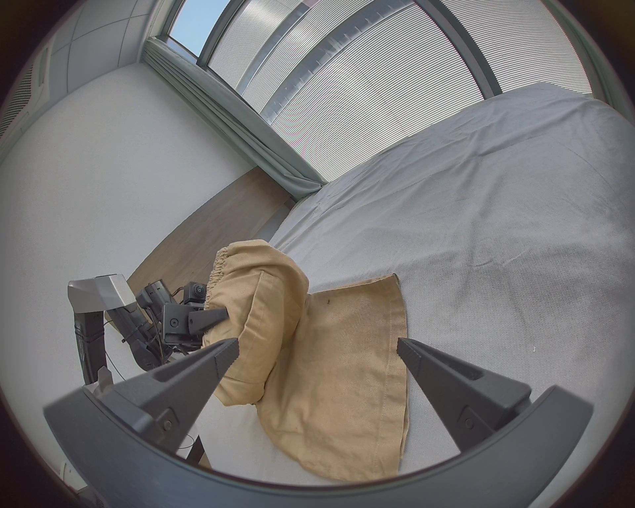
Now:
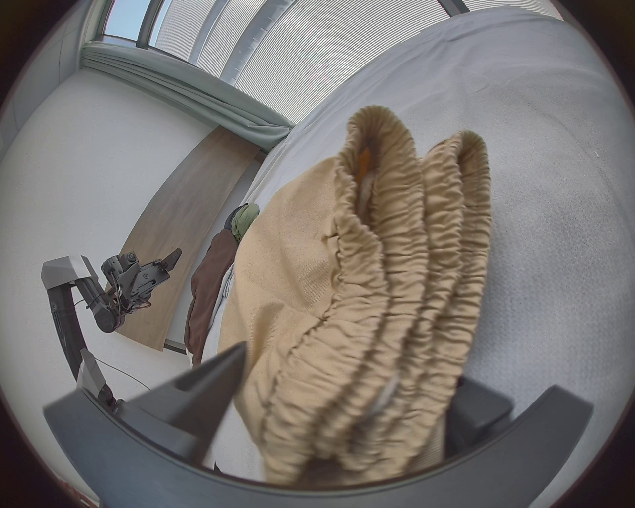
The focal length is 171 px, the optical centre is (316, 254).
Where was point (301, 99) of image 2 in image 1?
[336, 160]
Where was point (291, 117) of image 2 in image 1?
[324, 174]
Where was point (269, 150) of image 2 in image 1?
[297, 200]
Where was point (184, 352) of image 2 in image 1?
hidden
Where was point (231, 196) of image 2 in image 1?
[256, 236]
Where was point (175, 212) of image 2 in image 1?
[203, 240]
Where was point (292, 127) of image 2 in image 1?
[323, 184]
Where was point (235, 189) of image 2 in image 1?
[261, 230]
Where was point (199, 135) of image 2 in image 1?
[239, 170]
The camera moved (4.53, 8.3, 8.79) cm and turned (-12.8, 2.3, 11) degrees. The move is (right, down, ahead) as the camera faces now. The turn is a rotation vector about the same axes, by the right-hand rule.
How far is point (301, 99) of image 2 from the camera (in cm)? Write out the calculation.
In image 1: (336, 160)
Lens distortion: too large to triangulate
Depth ≈ 88.4 cm
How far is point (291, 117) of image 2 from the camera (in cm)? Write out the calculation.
In image 1: (324, 174)
Lens distortion: too large to triangulate
Depth ≈ 101.4 cm
